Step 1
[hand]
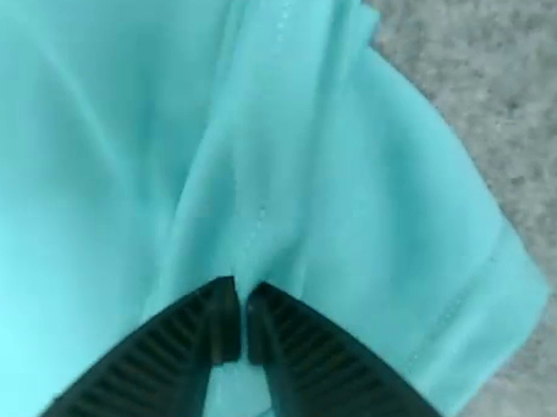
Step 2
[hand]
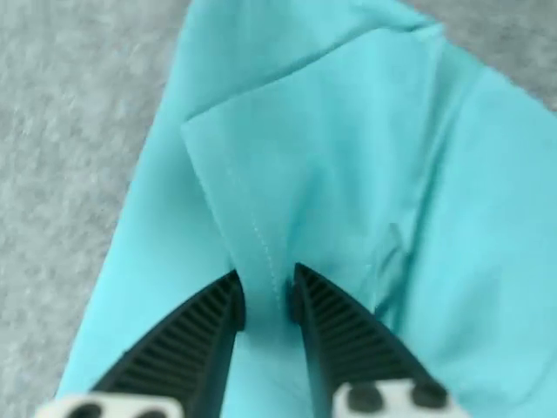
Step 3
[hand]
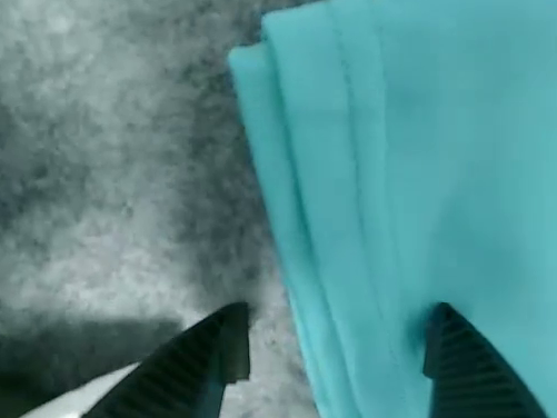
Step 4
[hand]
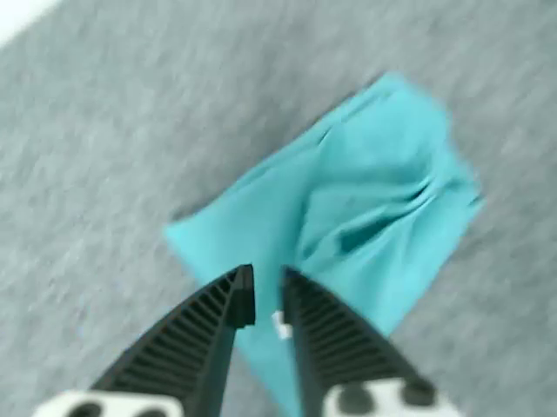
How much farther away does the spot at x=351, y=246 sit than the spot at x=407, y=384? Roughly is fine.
about 0.16 m
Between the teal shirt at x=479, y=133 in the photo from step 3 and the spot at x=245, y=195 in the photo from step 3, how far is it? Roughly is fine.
about 0.05 m
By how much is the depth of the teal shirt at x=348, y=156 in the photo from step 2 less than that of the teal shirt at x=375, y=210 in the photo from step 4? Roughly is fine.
0.09 m
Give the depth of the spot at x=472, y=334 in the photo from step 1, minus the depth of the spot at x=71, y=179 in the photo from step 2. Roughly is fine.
-0.06 m
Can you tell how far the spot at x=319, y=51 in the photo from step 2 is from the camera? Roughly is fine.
about 0.15 m
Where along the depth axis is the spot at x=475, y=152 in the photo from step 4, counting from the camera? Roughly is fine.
about 0.25 m
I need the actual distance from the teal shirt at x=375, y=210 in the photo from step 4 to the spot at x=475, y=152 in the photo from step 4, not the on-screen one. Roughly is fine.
about 0.07 m
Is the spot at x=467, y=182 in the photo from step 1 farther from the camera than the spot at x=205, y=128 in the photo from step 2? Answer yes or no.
no
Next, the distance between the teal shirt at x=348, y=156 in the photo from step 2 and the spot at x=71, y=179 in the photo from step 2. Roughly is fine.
about 0.14 m
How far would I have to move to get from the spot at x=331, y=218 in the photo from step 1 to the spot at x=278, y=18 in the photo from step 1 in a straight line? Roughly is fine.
about 0.05 m
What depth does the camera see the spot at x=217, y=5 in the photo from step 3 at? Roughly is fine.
about 0.10 m
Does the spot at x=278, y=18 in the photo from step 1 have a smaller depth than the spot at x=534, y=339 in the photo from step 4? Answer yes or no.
yes
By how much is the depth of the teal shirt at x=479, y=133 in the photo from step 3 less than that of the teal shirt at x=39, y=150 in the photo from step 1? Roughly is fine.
0.04 m
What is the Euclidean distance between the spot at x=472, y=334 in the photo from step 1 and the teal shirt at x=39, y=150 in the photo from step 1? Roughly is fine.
about 0.12 m
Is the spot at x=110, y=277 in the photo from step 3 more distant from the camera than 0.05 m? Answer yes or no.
yes
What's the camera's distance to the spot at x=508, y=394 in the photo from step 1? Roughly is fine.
about 0.16 m
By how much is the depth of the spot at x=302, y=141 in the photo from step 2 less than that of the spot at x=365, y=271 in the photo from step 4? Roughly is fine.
0.08 m
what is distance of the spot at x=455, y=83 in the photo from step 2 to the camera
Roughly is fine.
about 0.15 m
